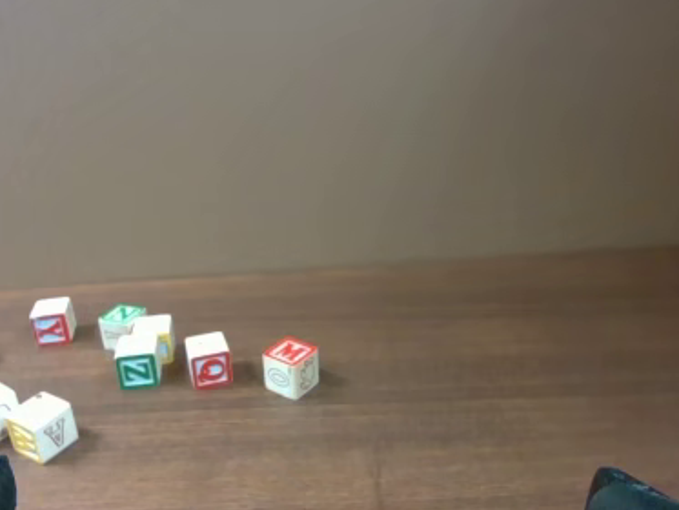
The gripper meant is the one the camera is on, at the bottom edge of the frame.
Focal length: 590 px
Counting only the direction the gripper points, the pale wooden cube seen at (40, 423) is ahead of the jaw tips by 22.6 centimeters.
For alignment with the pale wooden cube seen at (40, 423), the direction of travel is left.
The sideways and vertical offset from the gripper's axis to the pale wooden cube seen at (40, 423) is 16.4 centimeters left and 16.5 centimeters down.
